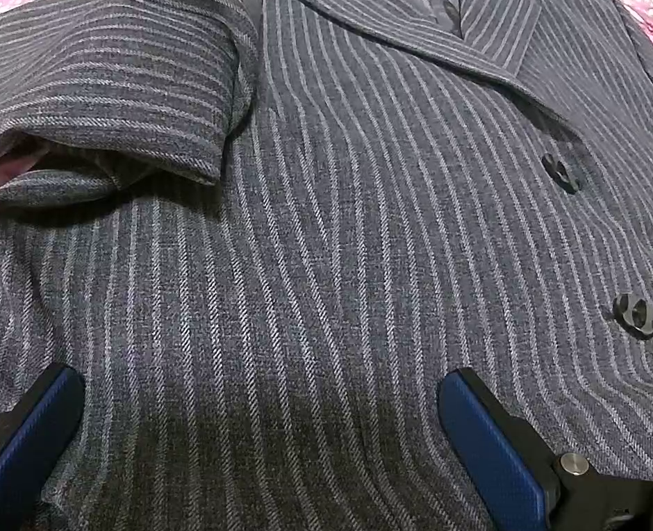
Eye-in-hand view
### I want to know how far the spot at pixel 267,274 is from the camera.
12.3 centimetres

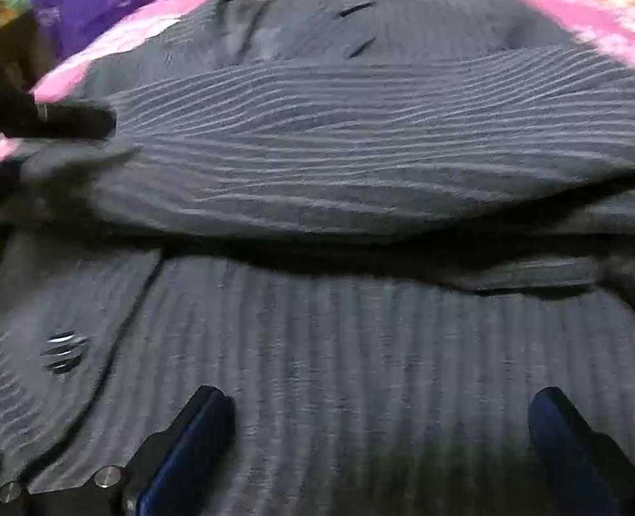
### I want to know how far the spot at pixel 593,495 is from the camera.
5.6 centimetres

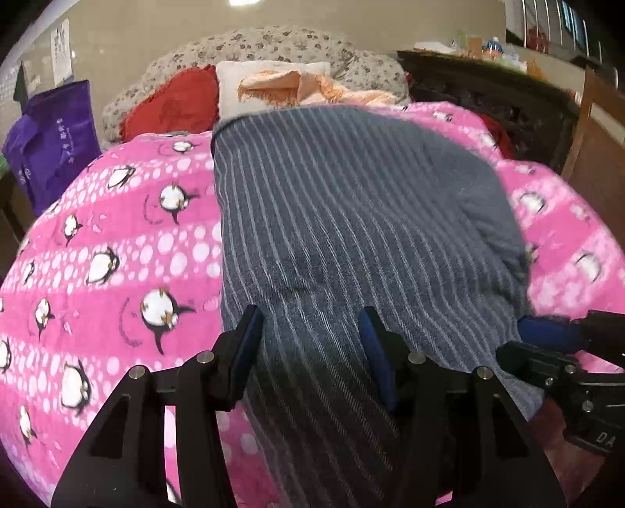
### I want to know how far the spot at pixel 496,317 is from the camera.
10.4 centimetres

